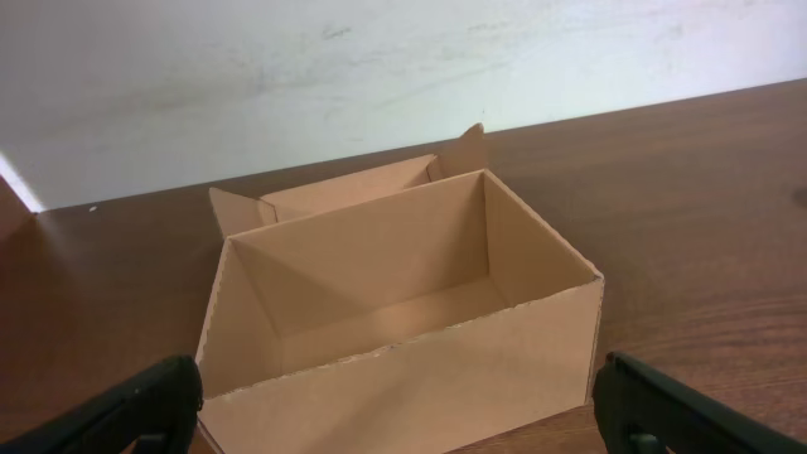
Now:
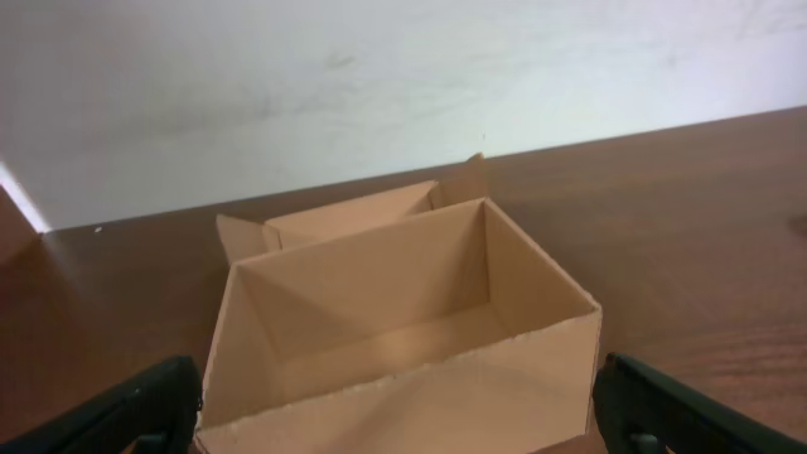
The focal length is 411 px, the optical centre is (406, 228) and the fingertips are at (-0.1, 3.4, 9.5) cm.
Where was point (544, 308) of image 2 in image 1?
[546, 279]
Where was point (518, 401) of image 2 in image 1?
[518, 371]
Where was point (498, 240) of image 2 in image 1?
[498, 211]
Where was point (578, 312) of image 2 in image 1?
[580, 281]
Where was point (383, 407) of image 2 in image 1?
[381, 378]
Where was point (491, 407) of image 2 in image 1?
[490, 377]
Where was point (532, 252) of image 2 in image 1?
[533, 222]
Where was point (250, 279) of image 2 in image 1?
[244, 253]
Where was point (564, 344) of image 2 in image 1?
[565, 314]
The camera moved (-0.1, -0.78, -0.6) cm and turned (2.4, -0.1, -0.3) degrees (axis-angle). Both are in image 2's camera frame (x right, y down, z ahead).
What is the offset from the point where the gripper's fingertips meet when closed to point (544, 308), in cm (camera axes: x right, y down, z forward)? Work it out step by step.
Match in image 1: (546, 279)
Lens distortion: small
With the camera's turn undone = (546, 279) rotated by (-2.4, 0.1, 0.3) degrees = (547, 297)
Disparity in y = 297 - 308 = -11 px
Pixels from centre = 297 - 228 = 69 px
Depth = (focal length * move down - pixels from centre * move ahead) / disparity = (411 * (-0.78) - 69 * (-0.6)) / (-11) = (-320.58 - (-41.4)) / (-11) = -279.18 / (-11) = 25.4 cm
Right of the camera = (x - centre x) * depth / focal length = (544 - 406) * 25.4 / 411 = 8.5 cm
Down from the camera = (y - centre y) * depth / focal length = (308 - 228) * 25.4 / 411 = 4.9 cm
Offset = (right, down, depth) - fingertips = (8.5, 4.9, 25.4) - (-0.1, 3.4, 9.5) = (8.6, 1.5, 15.9) cm
If I closed now, would that point be between the fingertips? no
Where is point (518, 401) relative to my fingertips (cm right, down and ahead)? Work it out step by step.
Match in image 1: (518, 371)
Lens distortion: small
With the camera's turn undone = (518, 371) rotated by (-2.4, 0.1, 0.3) degrees = (520, 391)
Disparity in y = 391 - 401 = -10 px
Pixels from centre = 391 - 228 = 163 px
Depth = (focal length * move down - pixels from centre * move ahead) / disparity = (411 * (-0.78) - 163 * (-0.6)) / (-10) = (-320.58 - (-97.8)) / (-10) = -222.78 / (-10) = 22.3 cm
Right of the camera = (x - centre x) * depth / focal length = (518 - 406) * 22.3 / 411 = 6.1 cm
Down from the camera = (y - centre y) * depth / focal length = (401 - 228) * 22.3 / 411 = 9.4 cm
Offset = (right, down, depth) - fingertips = (6.1, 9.4, 22.3) - (-0.1, 3.4, 9.5) = (6.2, 6.0, 12.8) cm
If I closed now, would that point be between the fingertips? no
